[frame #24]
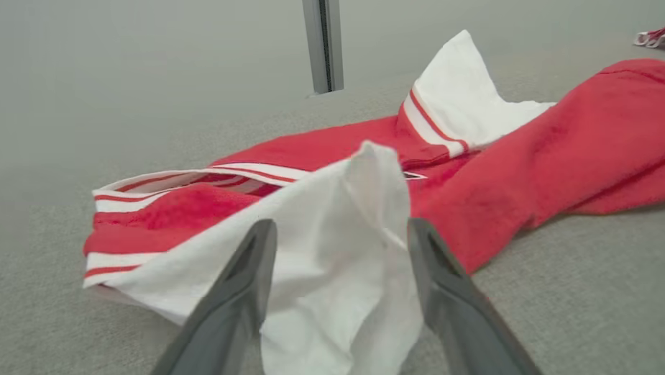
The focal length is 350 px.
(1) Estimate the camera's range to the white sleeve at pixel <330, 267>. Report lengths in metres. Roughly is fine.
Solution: 0.14 m
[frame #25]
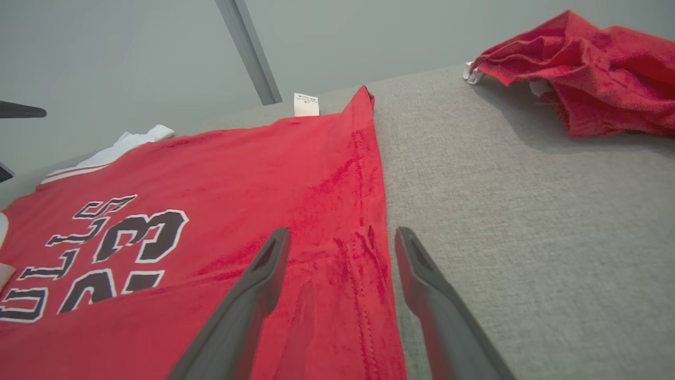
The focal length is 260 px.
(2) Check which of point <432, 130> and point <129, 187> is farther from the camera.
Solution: point <129, 187>
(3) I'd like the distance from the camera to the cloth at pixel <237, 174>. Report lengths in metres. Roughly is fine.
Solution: 0.22 m
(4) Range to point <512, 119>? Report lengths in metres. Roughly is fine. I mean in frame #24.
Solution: 0.27 m
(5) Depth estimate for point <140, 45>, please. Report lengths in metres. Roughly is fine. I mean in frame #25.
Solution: 0.58 m
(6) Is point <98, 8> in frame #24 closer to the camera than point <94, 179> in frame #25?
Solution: no
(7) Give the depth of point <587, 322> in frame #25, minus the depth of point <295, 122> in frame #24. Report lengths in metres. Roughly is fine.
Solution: -0.24 m
